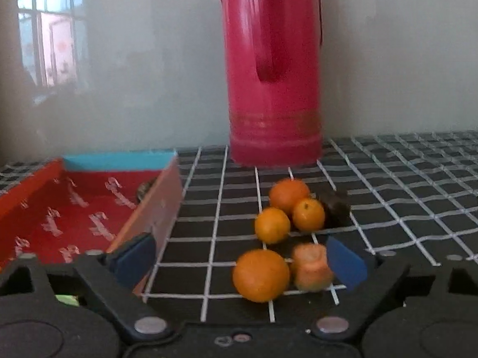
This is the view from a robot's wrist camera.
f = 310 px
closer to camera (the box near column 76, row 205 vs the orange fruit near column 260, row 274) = orange fruit
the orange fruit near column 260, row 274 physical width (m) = 0.038
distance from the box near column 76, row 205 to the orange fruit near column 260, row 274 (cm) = 27.3
